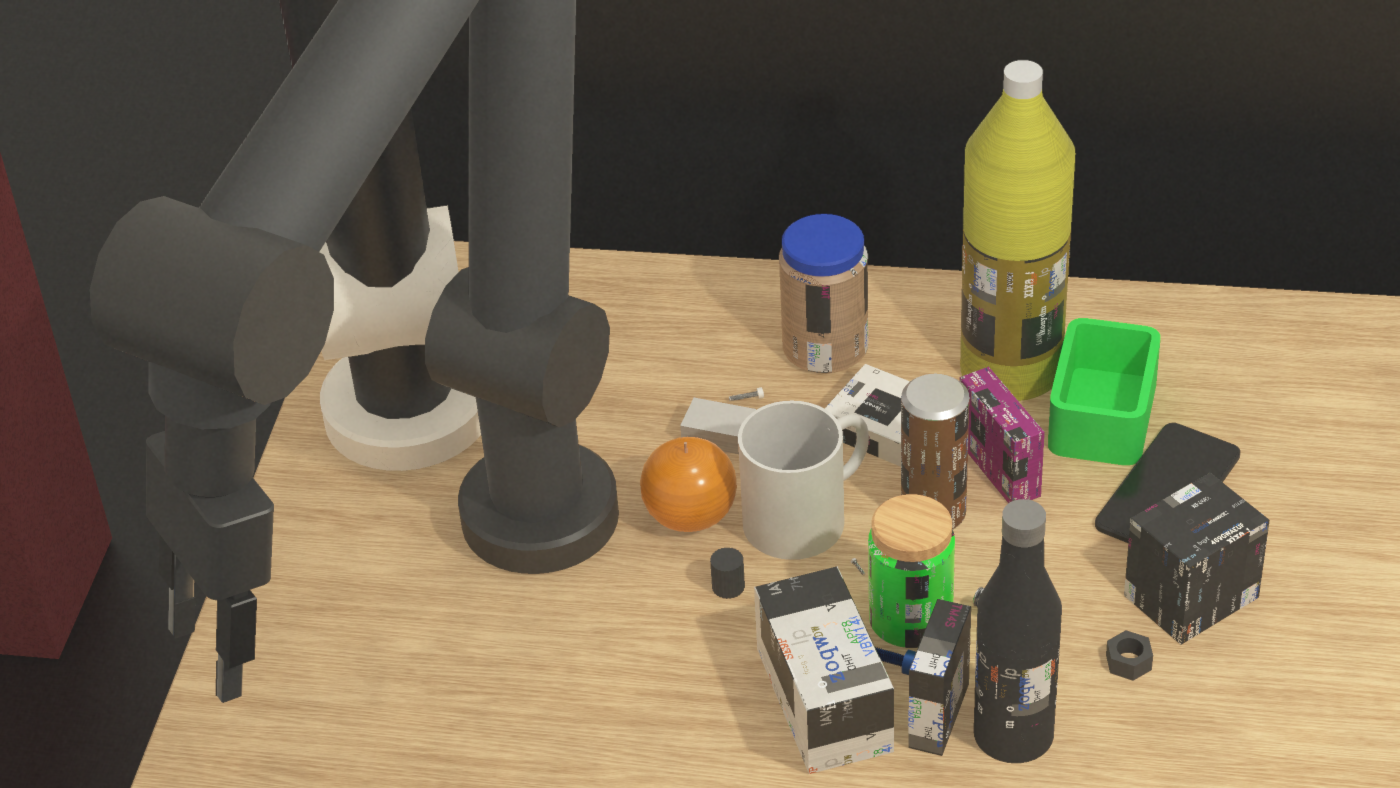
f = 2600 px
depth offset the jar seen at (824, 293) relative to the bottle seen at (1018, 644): 0.35 m
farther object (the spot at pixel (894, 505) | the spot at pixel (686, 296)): the spot at pixel (686, 296)
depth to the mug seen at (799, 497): 2.04 m
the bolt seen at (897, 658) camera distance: 1.99 m
